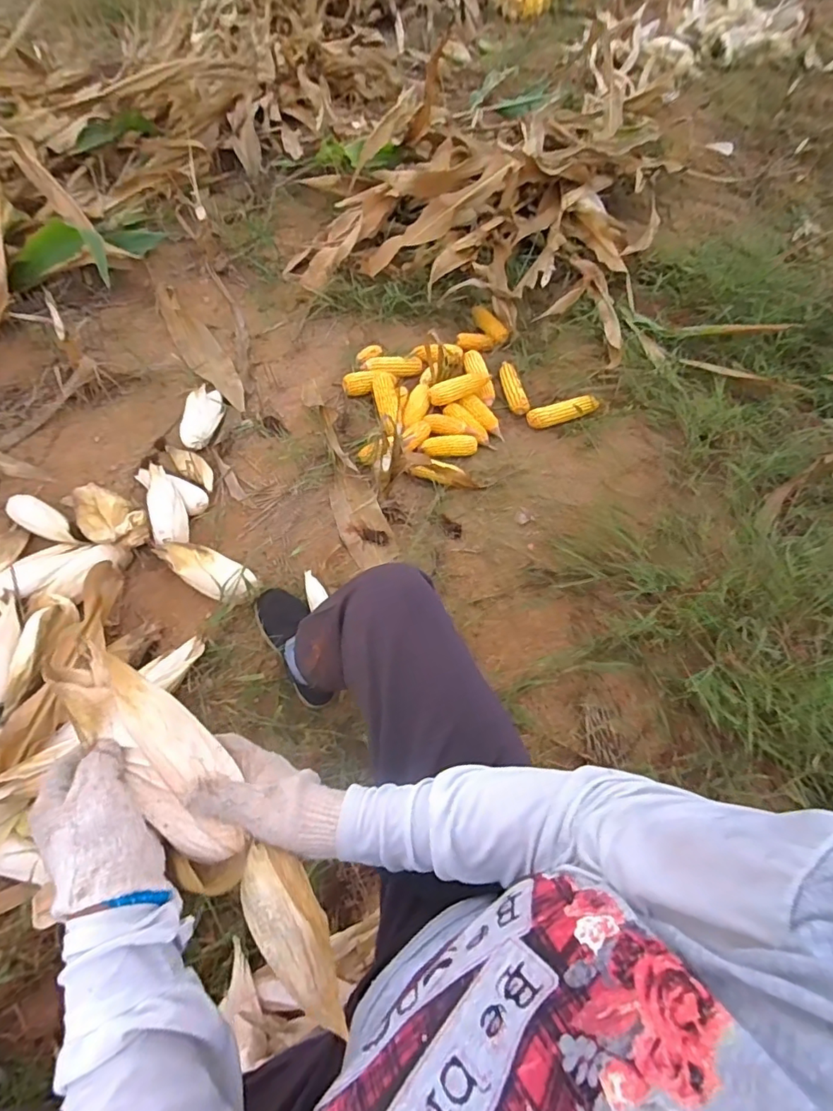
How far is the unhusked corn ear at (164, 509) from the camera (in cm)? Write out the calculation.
Edges: (157, 465), (173, 543)
True size ≈ 16.2 cm
Size in the image = √((173 - 157)² + (543 - 465)²) = 80 px
Focal length ≈ 520 px
Distance = focal length · true size / size in the image = 520 · 16.2 / 80 = 105.3 cm
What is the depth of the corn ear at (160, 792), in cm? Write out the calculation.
Edges: (50, 664), (347, 1029)
True size ≈ 37.0 cm
Size in the image = √((347 - 50)² + (1029 - 664)²) = 471 px
Distance = focal length · true size / size in the image = 520 · 37.0 / 471 = 40.8 cm
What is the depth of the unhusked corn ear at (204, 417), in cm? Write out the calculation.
Edges: (214, 389), (188, 449)
True size ≈ 15.2 cm
Size in the image = √((214 - 188)² + (449 - 389)²) = 65 px
Distance = focal length · true size / size in the image = 520 · 15.2 / 65 = 121.6 cm
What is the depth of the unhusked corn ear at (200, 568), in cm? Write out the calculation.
Edges: (156, 544), (249, 594)
True size ≈ 20.0 cm
Size in the image = √((249 - 156)² + (594 - 544)²) = 106 px
Distance = focal length · true size / size in the image = 520 · 20.0 / 106 = 98.1 cm
